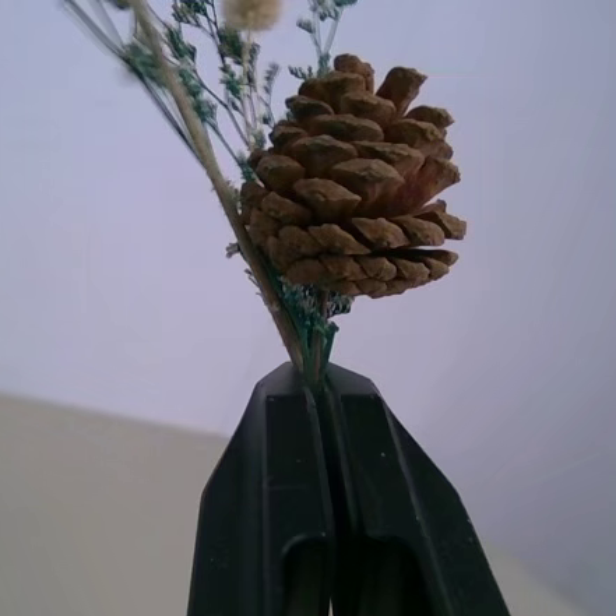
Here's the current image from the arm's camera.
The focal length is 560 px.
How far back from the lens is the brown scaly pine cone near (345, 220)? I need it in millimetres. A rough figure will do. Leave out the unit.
88

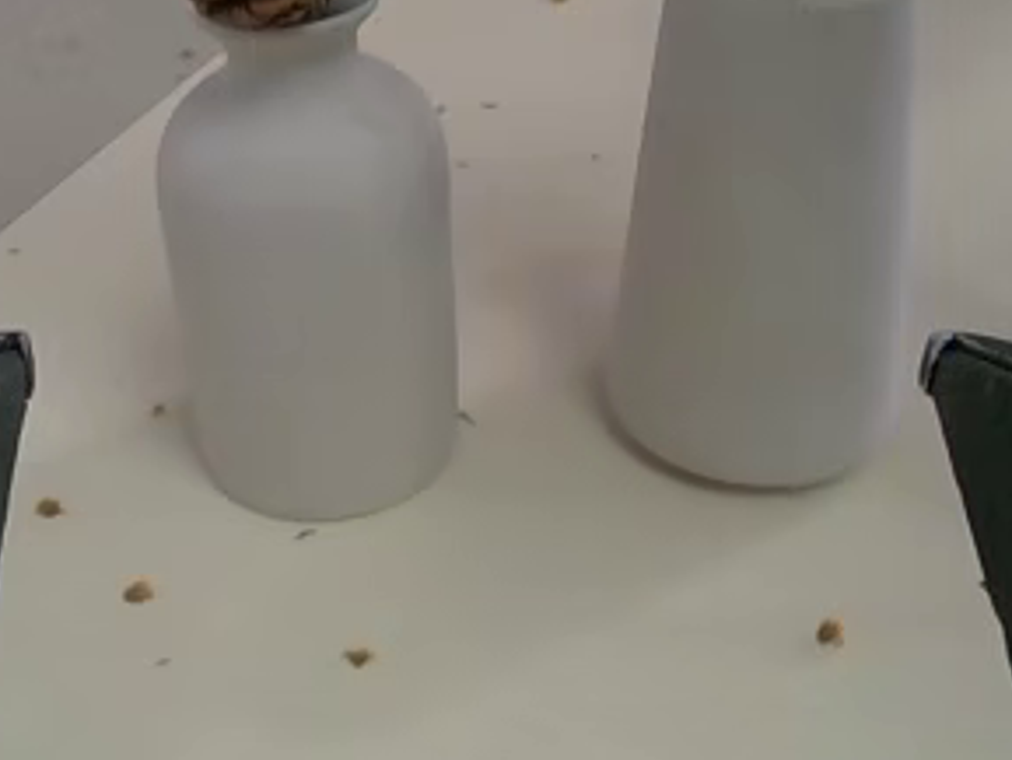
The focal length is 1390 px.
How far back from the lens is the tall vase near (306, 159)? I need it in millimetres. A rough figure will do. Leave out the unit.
327

